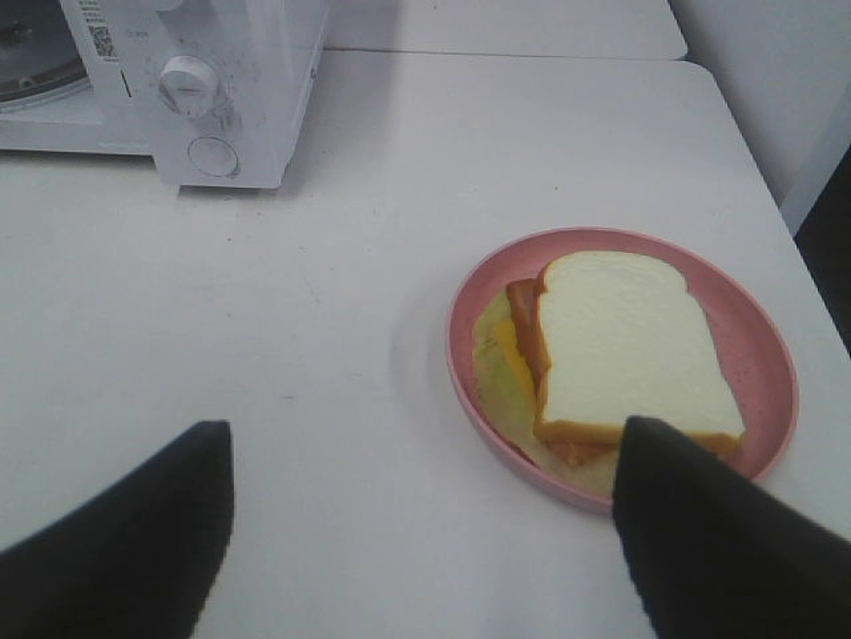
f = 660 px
fingertip-to-pink plate at <761, 333> lateral offset = right: 0.218 m
remaining end effector advance to the sandwich at <626, 348> = 0.243 m
the pink plate at <761, 333> along-axis offset from the gripper tips = 0.279 m
the sandwich at <626, 348> left/right of gripper = right
